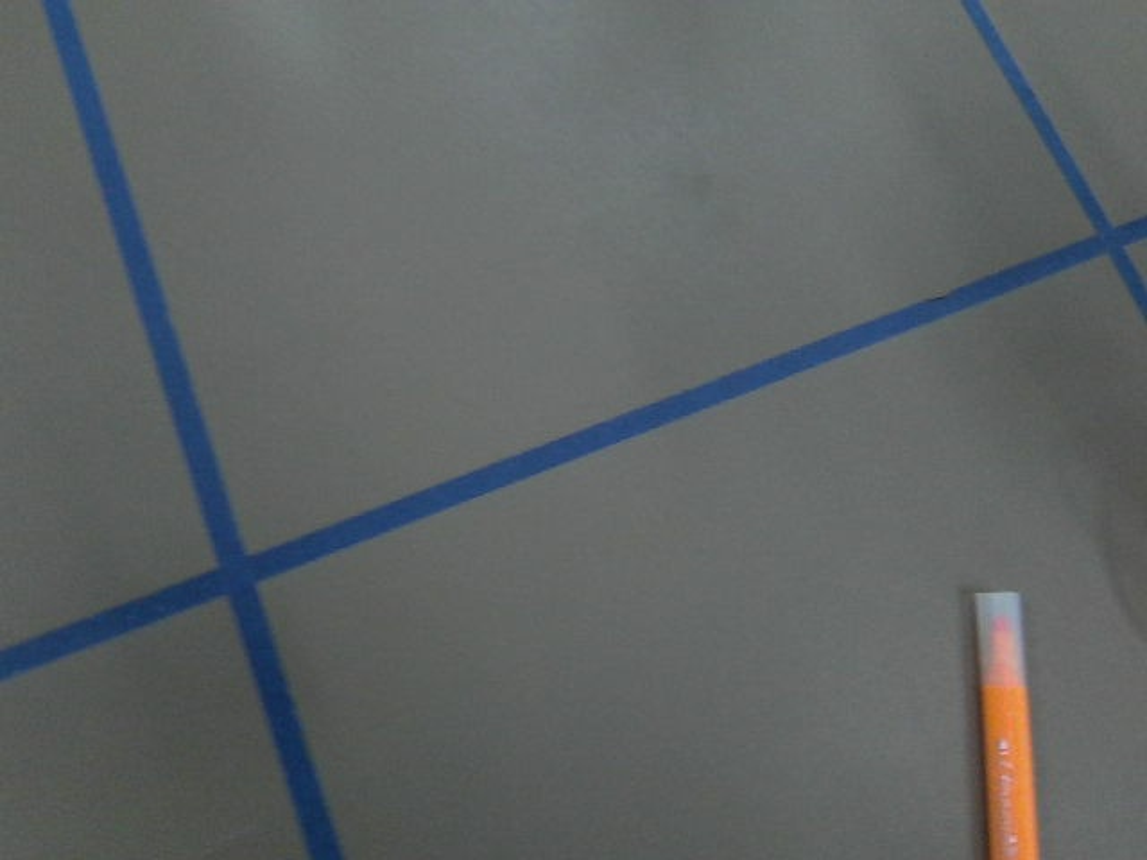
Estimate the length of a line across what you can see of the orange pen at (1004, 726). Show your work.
Real span ≈ 1.9 cm
Edges: (983, 727), (1030, 725)
Span in pixels = √((1030 - 983)² + (727 - 725)²) = 47 px
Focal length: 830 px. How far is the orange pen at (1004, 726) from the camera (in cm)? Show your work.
Distance from the camera = focal length · real span / span in pixels = 830 · 1.9 / 47 = 33.6 cm
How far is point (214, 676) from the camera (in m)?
0.288
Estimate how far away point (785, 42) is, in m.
0.389
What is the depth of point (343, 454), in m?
0.313
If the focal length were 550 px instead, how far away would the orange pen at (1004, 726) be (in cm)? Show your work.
Distance from the camera = focal length · real span / span in pixels = 550 · 1.9 / 47 = 22.2 cm
